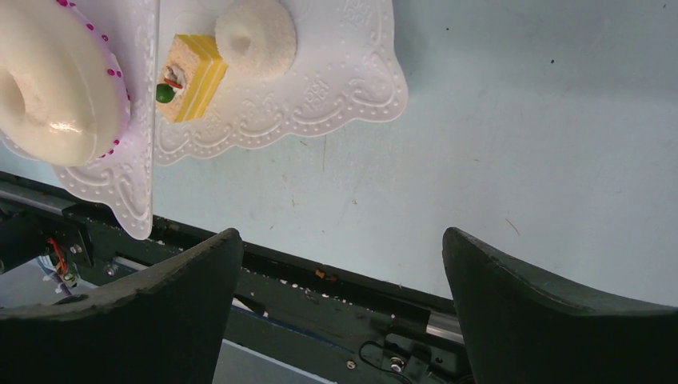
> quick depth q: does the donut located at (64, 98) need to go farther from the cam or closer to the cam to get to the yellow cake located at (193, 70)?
farther
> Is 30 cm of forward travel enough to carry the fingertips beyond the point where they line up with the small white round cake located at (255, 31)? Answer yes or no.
yes
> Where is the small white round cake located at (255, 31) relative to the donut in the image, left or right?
right
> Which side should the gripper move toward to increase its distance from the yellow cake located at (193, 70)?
right
